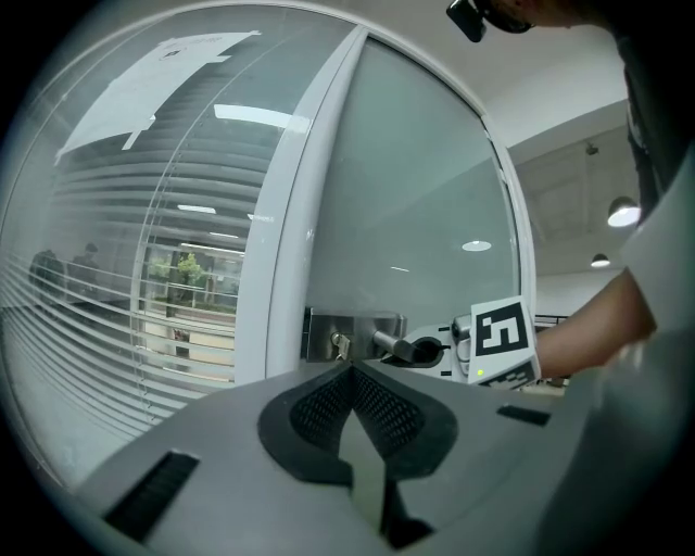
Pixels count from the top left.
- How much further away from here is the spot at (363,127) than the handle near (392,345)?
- 6.9 cm
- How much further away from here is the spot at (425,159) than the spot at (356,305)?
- 8.9 cm
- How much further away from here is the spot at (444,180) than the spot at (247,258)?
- 21.5 cm
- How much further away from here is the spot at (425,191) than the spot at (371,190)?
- 5.6 cm
